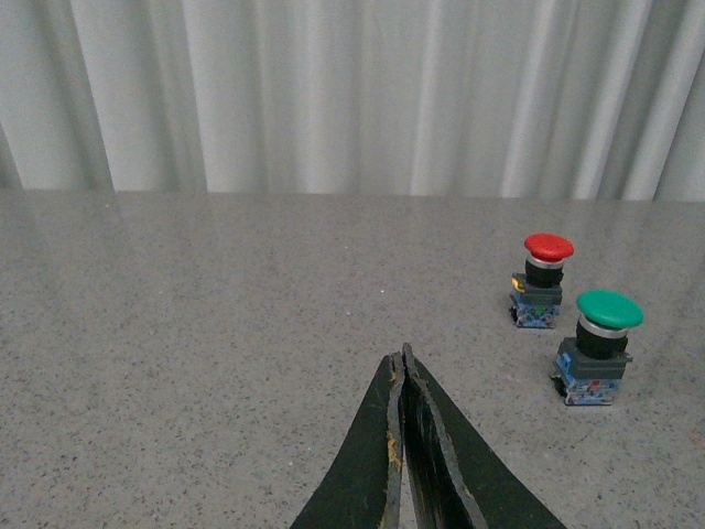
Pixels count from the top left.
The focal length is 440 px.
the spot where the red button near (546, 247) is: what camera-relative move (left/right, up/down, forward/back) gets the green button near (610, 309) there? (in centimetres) left: 0.5 centimetres, up: 4.2 centimetres, forward: 8.0 centimetres
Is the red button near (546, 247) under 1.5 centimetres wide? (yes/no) no
